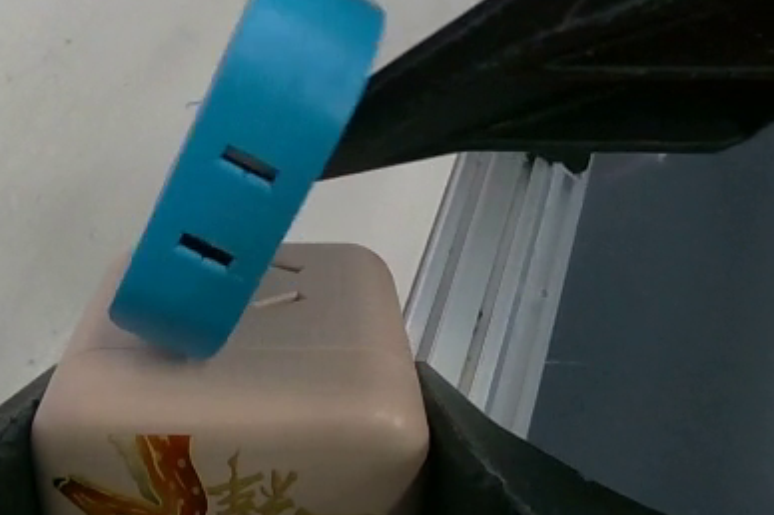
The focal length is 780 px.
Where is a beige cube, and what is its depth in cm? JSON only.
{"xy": [236, 494], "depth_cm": 10.8}
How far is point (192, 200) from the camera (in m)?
0.098
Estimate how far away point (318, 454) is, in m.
0.105
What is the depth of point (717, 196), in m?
0.551
